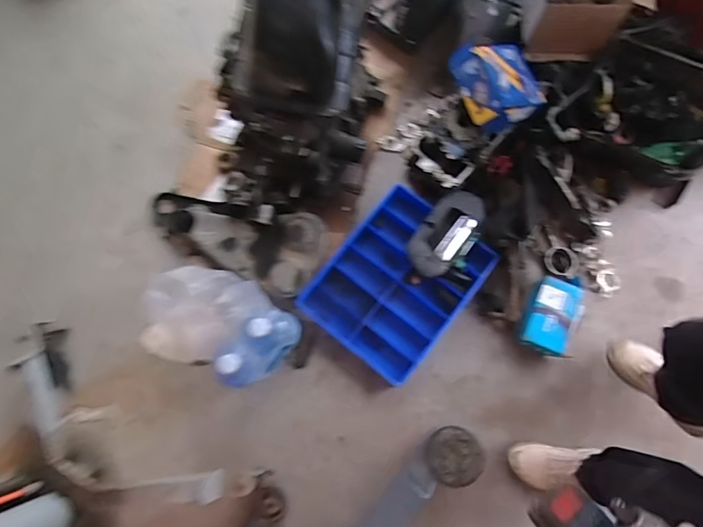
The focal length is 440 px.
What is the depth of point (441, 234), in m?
1.13
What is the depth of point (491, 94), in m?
1.09
